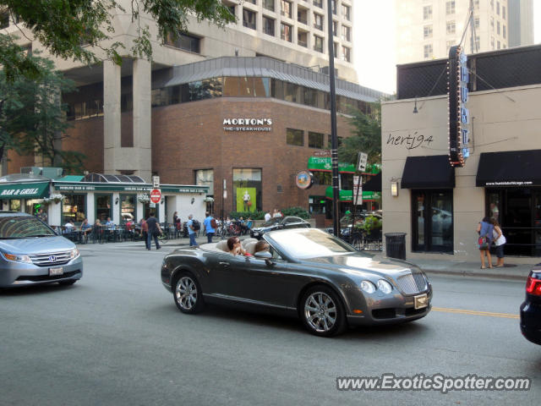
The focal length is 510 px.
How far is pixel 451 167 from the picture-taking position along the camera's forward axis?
17.0 metres

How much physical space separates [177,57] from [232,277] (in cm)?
4265

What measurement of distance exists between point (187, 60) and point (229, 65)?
21.1 feet

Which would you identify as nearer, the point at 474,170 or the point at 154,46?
the point at 474,170

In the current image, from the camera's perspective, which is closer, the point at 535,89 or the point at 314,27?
the point at 535,89

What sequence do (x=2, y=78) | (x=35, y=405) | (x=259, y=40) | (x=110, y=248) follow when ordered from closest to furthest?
(x=35, y=405), (x=110, y=248), (x=2, y=78), (x=259, y=40)

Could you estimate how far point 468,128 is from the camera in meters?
16.9

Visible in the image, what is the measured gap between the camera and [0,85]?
134 ft

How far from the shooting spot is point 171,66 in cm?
4659

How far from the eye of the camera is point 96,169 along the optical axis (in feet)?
167

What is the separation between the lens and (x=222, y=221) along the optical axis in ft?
107

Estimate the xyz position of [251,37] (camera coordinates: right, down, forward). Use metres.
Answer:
(-2.00, -17.40, 53.34)

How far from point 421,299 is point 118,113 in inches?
1660

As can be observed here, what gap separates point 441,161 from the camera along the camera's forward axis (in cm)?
1744

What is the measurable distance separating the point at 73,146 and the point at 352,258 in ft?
168

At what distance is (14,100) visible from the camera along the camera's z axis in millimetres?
41219

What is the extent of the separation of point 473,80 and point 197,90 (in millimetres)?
30502

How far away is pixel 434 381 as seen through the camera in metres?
5.00

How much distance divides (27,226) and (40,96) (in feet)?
132

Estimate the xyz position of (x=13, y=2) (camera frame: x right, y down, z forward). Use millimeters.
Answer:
(-4380, -3413, 8648)

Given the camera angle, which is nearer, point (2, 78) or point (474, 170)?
point (474, 170)

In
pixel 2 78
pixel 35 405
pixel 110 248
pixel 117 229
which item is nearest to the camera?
pixel 35 405

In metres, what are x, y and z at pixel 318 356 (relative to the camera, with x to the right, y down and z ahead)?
(0.55, 1.78, 5.89)
